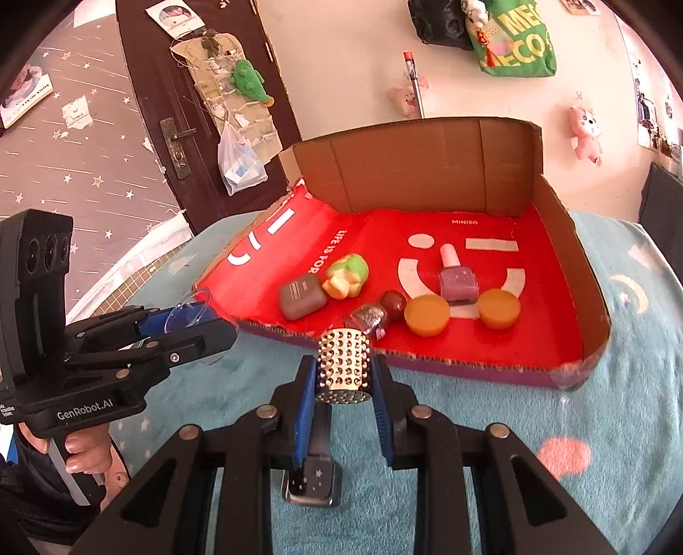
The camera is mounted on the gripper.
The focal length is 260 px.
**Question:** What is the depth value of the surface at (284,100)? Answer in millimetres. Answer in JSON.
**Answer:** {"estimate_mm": 1083}

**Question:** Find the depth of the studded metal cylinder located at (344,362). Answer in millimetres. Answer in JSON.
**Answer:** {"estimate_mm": 112}

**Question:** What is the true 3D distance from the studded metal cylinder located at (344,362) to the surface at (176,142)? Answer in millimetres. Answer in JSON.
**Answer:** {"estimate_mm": 1054}

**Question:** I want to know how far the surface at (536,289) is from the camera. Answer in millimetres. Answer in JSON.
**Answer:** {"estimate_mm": 198}

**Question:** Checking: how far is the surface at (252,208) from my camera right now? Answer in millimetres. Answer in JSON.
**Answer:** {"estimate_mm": 1100}

